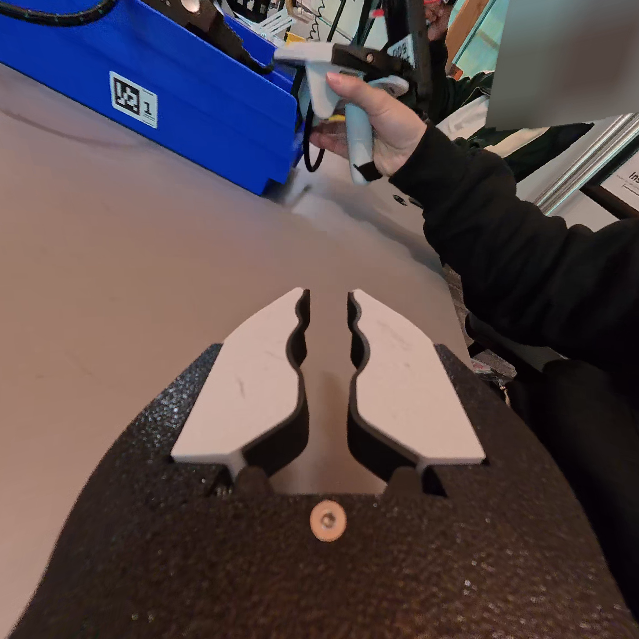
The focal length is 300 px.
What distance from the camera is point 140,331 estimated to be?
0.172 meters

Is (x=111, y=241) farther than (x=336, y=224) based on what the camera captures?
No

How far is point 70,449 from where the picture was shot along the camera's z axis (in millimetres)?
126

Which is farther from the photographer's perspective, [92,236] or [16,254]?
[92,236]

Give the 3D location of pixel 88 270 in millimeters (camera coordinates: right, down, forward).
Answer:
(-137, -29, 182)

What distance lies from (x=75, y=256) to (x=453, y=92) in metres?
1.351

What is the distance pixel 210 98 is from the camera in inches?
10.44

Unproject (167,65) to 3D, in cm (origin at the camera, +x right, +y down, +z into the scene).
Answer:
(-12.6, -21.2, 25.2)

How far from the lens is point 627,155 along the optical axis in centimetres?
52.8

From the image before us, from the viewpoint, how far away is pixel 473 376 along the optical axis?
0.080 meters

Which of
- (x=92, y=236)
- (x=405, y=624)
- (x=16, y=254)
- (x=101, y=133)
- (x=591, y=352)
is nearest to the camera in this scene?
(x=405, y=624)

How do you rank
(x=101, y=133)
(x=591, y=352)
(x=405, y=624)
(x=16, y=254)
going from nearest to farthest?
1. (x=405, y=624)
2. (x=16, y=254)
3. (x=101, y=133)
4. (x=591, y=352)

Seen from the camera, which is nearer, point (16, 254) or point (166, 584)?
point (166, 584)

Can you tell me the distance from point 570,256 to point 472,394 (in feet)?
1.170

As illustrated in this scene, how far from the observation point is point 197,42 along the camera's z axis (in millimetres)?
236

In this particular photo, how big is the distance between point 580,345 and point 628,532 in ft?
0.622

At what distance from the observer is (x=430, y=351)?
0.089m

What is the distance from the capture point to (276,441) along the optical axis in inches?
2.66

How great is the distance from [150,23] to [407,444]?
340 millimetres

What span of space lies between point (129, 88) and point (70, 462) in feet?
1.020

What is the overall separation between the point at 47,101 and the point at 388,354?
0.377 metres

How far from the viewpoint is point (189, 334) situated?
18.4 centimetres

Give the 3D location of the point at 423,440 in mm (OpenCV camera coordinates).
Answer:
(23, 27, 65)
